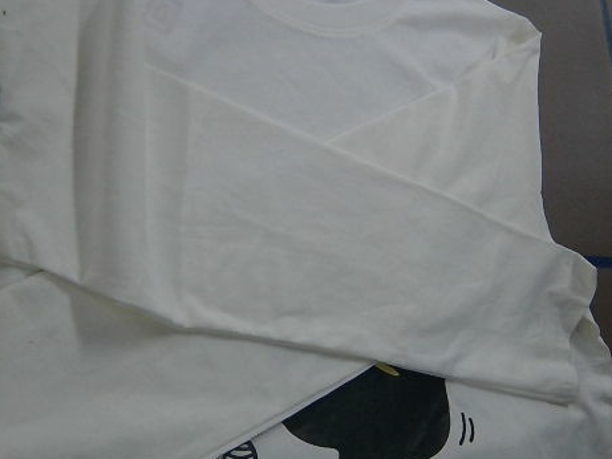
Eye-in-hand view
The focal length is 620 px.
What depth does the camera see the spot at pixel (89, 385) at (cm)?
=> 30.8
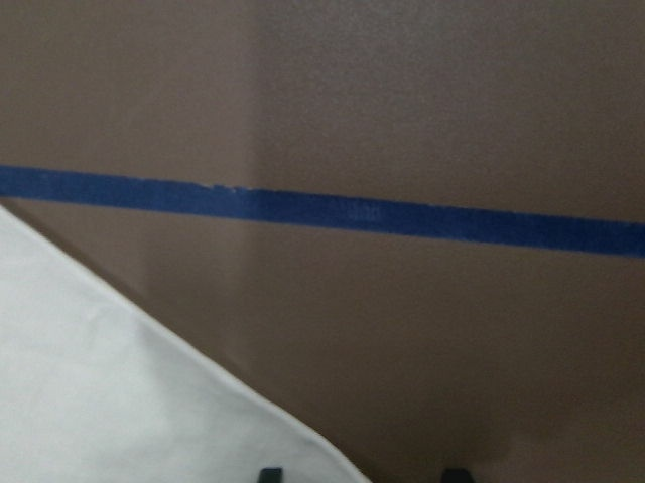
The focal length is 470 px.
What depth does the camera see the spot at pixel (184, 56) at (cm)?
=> 14.1
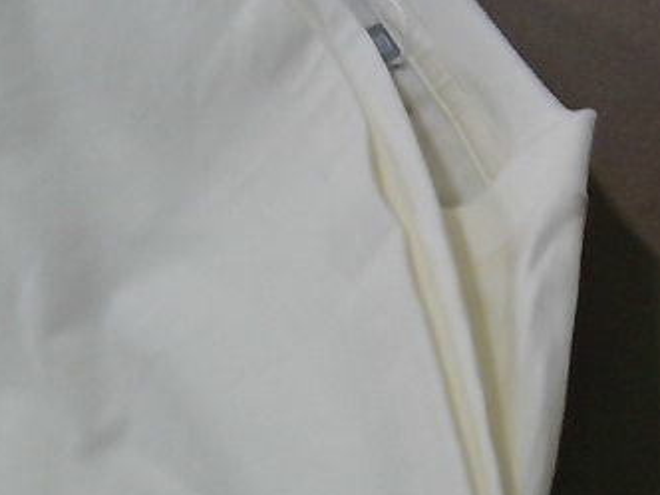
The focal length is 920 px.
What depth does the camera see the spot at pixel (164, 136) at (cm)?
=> 30.7
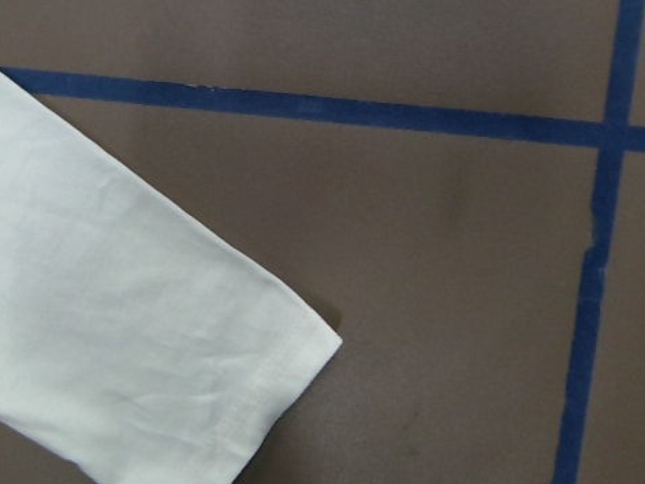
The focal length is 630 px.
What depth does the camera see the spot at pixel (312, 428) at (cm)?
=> 27.7
